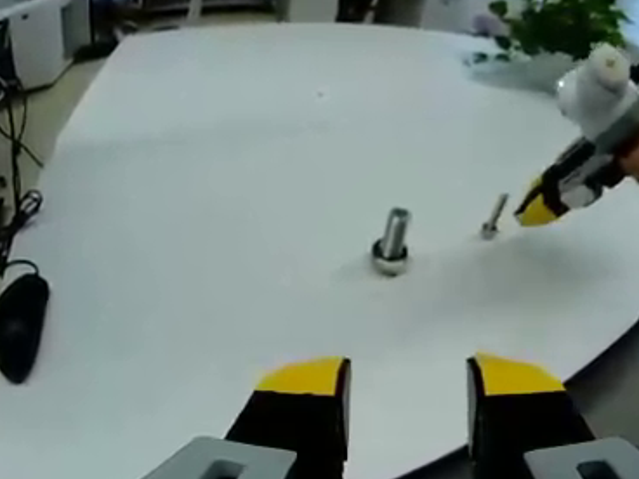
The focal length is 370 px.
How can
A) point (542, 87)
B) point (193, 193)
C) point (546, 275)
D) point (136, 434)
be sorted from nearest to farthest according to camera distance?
point (136, 434) < point (546, 275) < point (193, 193) < point (542, 87)

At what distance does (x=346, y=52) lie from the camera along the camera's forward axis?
0.868 m

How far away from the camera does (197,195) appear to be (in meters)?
0.427

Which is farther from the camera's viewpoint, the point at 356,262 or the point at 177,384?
the point at 356,262

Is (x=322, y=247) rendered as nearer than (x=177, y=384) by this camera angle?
No

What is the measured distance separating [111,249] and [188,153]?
0.189 metres

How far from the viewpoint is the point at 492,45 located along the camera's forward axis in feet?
3.868

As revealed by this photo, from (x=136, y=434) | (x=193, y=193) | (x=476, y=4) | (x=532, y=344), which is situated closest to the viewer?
(x=136, y=434)

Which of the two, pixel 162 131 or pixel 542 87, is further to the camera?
pixel 542 87

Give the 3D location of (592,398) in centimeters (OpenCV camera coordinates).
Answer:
(23.6, 15.8, 24.7)

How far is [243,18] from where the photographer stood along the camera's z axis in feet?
13.247

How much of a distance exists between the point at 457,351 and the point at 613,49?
29.1cm

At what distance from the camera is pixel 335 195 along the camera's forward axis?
440 millimetres

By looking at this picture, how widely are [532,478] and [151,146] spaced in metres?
0.561

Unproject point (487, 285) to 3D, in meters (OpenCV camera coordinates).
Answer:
(0.168, 0.050, 0.347)

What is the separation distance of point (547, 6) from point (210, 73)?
885 mm

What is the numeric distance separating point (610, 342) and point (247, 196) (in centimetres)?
43.9

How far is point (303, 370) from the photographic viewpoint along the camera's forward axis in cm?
10.4

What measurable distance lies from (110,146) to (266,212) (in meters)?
0.300

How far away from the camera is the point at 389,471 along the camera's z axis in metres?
0.225

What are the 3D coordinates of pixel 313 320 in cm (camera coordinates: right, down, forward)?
(-0.7, 7.0, 31.8)

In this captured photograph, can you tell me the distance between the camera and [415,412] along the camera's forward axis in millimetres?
258

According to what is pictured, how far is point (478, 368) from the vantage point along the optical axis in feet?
0.312
